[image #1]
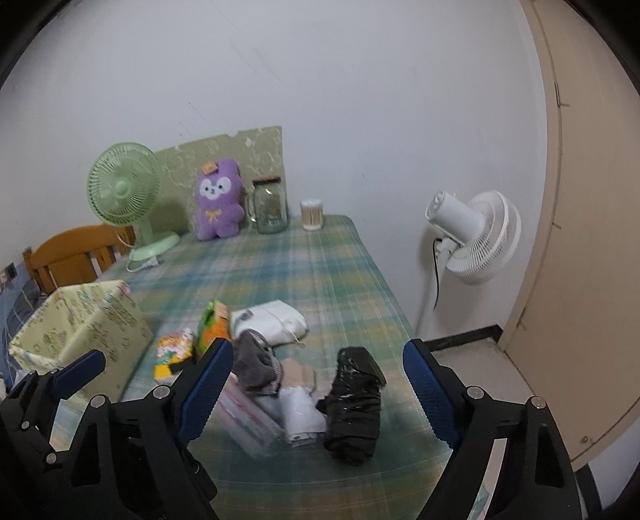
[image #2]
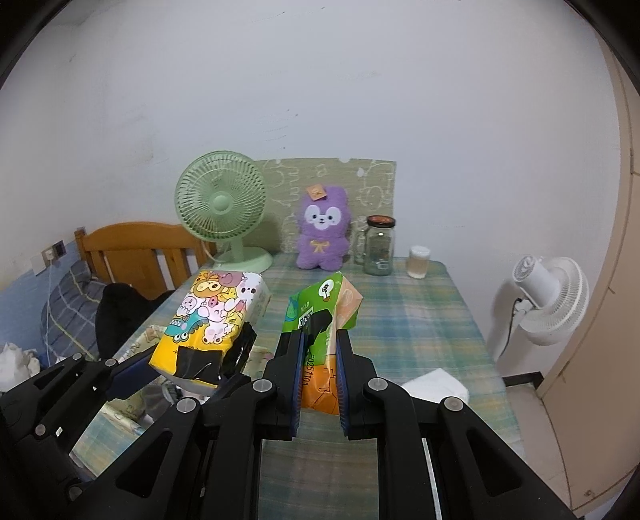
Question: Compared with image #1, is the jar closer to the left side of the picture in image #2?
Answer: no

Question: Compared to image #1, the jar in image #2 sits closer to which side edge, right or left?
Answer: right

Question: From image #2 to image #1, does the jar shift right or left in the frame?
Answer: left

